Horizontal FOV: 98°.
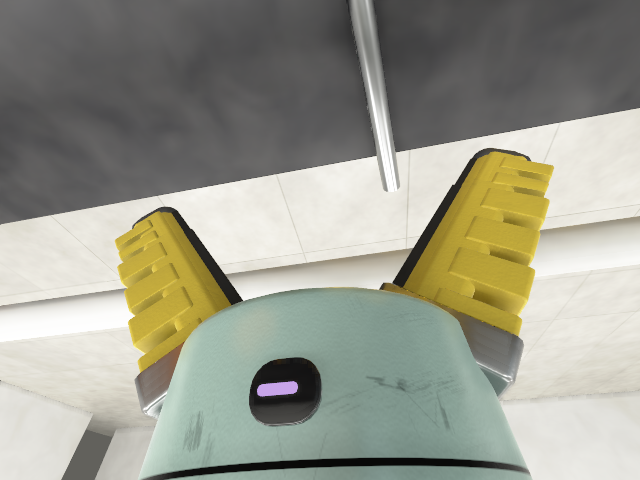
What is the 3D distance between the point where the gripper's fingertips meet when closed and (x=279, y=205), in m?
1.312

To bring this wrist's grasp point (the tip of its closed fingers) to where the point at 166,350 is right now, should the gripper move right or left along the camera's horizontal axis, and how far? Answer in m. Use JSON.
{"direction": "left", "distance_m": 0.036}

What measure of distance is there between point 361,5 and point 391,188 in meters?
0.133

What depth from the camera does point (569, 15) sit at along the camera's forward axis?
17.9cm

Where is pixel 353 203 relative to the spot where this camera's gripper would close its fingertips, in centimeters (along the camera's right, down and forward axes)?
(16.8, -17.1, 128.5)

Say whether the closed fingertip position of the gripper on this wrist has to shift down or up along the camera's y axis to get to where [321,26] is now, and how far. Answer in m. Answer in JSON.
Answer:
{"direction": "up", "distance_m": 0.126}

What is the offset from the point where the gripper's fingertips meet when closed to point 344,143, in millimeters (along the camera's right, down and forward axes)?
(20, -69, 119)

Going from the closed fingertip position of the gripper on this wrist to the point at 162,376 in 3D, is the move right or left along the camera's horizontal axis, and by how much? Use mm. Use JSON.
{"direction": "left", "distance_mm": 33}

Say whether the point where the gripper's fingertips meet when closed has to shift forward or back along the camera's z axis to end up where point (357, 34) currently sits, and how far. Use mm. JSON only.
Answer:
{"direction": "forward", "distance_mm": 55}

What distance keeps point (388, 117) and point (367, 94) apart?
0.024m

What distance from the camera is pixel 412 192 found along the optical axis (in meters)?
1.362

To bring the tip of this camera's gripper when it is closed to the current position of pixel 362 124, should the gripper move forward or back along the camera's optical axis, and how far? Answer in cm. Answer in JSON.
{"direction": "forward", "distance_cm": 10.8}

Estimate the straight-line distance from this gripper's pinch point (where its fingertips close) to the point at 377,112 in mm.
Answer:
125

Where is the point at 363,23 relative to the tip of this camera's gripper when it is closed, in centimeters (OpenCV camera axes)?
(2.6, -11.7, 5.0)

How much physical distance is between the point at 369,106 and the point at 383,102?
10 mm

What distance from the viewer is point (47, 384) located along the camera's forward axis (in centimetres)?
308.1

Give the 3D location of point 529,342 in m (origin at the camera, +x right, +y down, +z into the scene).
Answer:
(1.915, 0.937, 2.546)

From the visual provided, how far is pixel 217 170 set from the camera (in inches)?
9.94

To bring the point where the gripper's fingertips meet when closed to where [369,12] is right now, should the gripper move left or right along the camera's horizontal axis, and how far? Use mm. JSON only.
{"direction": "right", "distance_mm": 29}

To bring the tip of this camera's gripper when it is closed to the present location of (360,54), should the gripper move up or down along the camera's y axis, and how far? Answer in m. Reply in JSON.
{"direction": "up", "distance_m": 0.108}
